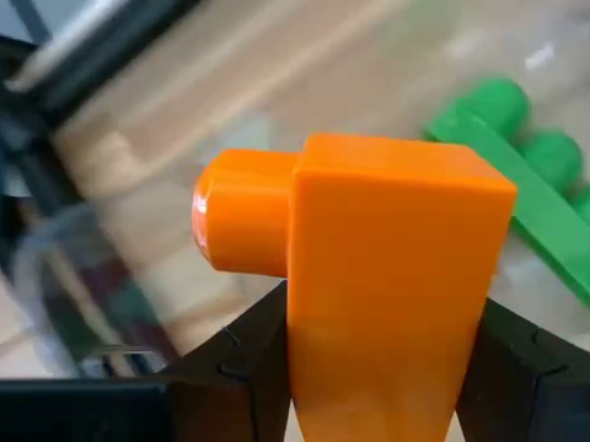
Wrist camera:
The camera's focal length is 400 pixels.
[request] Find which of pixel x=551, y=124 and the green brick near x=574, y=227 lies farther from the camera.
[reply] Pixel x=551, y=124
[request] Does the orange brick near x=384, y=232 lie beyond 4 cm of the camera?
[reply] Yes
[request] From this vantage point, how far off is pixel x=519, y=90?
[reply] About 15.5 cm
[request] I need the actual distance from the orange brick near x=384, y=232 to the green brick near x=574, y=227, not the on-screen one.
[reply] About 12.4 cm
[request] Has pixel x=325, y=324 got more than 10 cm of space between it and the camera?
[reply] No
[request] Next, the distance between pixel x=519, y=90 and pixel x=548, y=253.
[reply] About 6.8 cm
[request] Where along the depth axis is pixel x=251, y=227, counting from the camera?
[reply] About 8.5 cm
[request] Along the viewing direction, how far away is pixel x=298, y=338?
[reply] About 8.0 cm
